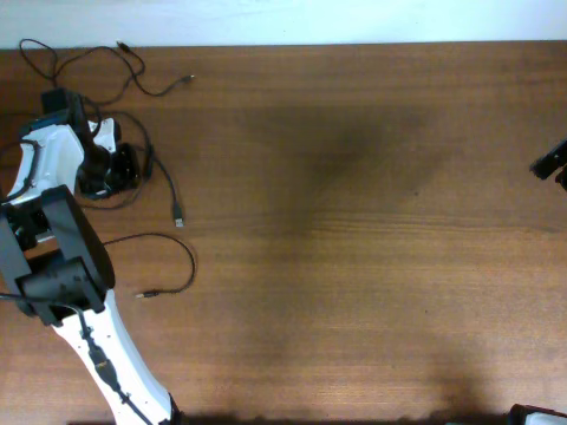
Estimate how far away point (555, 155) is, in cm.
61.1
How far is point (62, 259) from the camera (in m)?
0.572
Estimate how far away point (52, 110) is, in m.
0.796
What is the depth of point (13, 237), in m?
0.551
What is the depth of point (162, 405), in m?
0.681
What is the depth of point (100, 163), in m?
0.835
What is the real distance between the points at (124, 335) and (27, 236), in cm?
16.1
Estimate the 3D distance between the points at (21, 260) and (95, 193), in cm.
35.4
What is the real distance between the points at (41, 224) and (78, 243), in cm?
6.0
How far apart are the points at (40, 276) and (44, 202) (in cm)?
7.9
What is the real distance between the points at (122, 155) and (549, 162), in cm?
65.5
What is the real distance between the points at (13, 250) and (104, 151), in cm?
32.7
